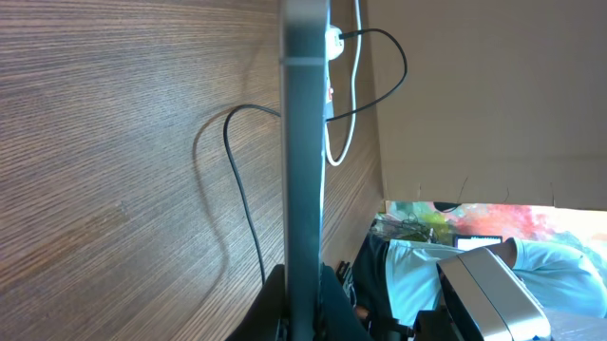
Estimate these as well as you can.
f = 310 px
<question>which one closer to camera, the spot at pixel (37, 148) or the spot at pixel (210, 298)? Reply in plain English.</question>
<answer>Going with the spot at pixel (37, 148).</answer>
